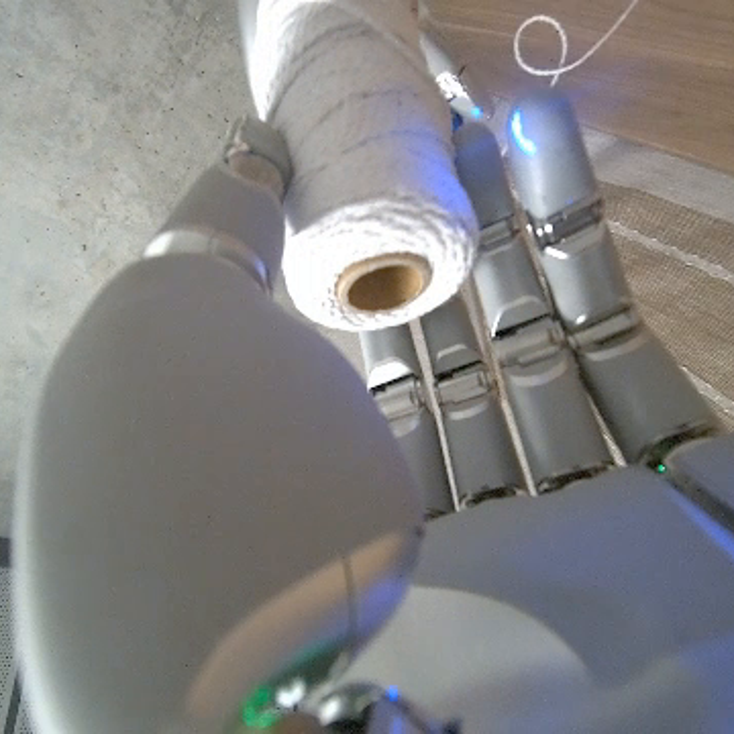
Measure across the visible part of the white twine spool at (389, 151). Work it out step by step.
Actual size ≈ 4.0 cm
Edge pixels: (295, 169), (449, 141)
Apparent size = sqrt((449 - 295)^2 + (169 - 141)^2) = 157 px
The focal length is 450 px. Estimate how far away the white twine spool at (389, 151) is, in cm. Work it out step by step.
Distance from the camera = focal length * actual size / apparent size = 450 * 4.0 / 157 = 11.5 cm
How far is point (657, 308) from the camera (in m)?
0.546
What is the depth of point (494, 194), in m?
0.123
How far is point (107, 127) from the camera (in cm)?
78.6
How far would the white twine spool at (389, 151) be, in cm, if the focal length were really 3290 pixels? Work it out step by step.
Distance from the camera = focal length * actual size / apparent size = 3290 * 4.0 / 157 = 83.8 cm
